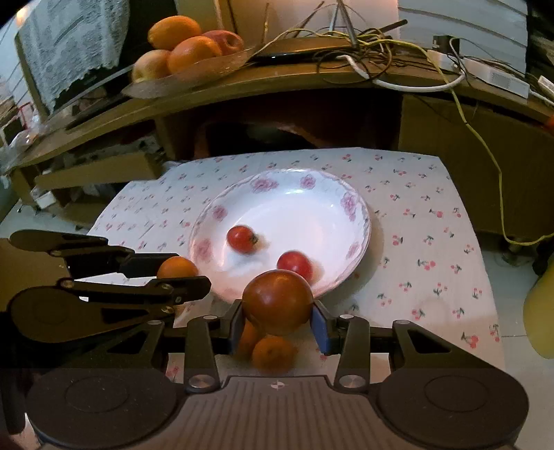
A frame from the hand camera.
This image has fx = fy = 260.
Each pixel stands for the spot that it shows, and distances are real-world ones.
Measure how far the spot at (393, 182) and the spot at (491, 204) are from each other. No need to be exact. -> That's roughly 9 inches.
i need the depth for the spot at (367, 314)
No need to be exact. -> It's 8 inches away.
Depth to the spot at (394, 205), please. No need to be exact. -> 11 inches, roughly.
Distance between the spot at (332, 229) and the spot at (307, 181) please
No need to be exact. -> Somewhere around 3 inches.
